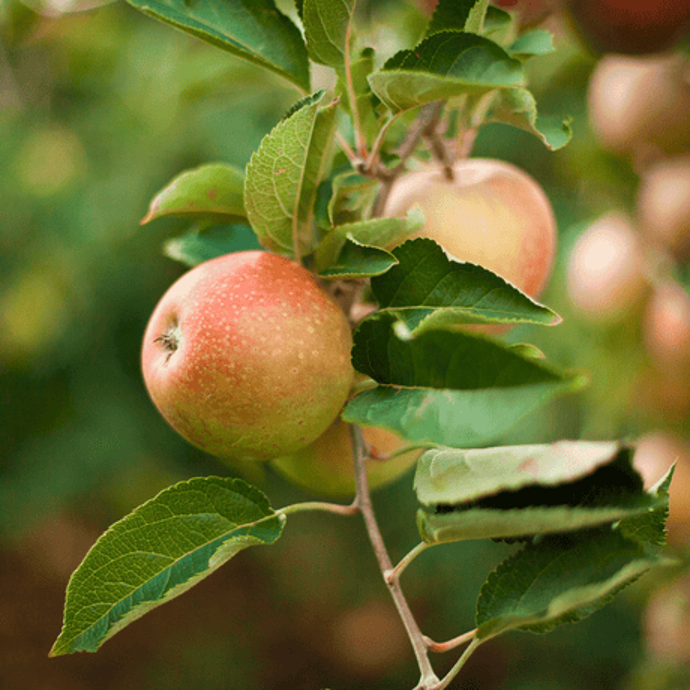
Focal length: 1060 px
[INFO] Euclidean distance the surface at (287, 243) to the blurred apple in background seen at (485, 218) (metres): 0.080
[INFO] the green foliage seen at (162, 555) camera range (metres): 0.337
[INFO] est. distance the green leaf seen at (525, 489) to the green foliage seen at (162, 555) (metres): 0.117
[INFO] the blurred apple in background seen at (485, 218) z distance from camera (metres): 0.408
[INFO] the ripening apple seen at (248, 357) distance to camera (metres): 0.343
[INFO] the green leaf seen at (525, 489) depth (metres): 0.309
